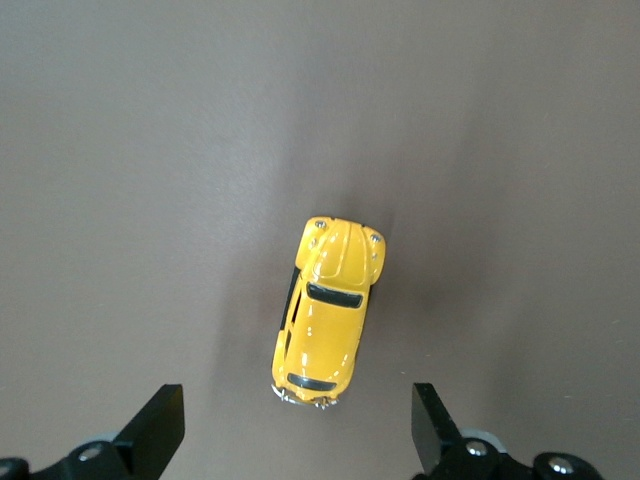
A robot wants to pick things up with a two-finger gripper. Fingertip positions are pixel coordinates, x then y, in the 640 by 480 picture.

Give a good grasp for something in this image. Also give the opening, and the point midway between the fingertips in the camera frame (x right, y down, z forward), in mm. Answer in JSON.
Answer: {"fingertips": [[267, 299], [378, 324]], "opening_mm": 67, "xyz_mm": [0, 40, 230]}

